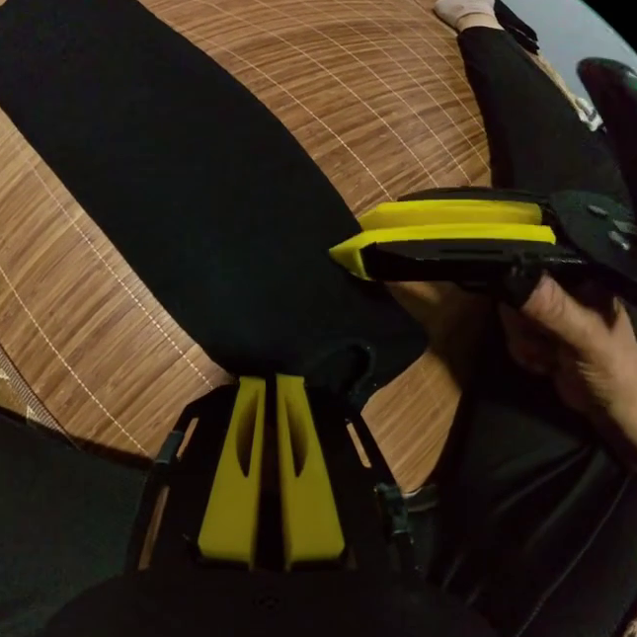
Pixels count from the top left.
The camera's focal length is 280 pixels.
Query: what depth is the spot at x=100, y=345 at
Reply in plain English.
Result: It's 6.5 in away.
Query: Distance from the spot at x=213, y=350 to the spot at x=327, y=158? Reply in plain English.
Result: Around 7.7 in, point to point.
Query: How far does the camera sit from the spot at x=43, y=311? Reply in plain English.
Result: The depth is 5.9 in.
Query: Looking at this photo, what's the depth of the spot at x=348, y=288? Reply in plain English.
Result: 8.7 in.
Query: I'm wondering how far the spot at x=243, y=165 is from the spot at x=303, y=186. Reply in plain English.
Result: They're about 2.0 in apart.
Query: Depth-wise, the spot at x=213, y=350 or the spot at x=327, y=158: which comes first? Reply in plain English.
Result: The spot at x=213, y=350.
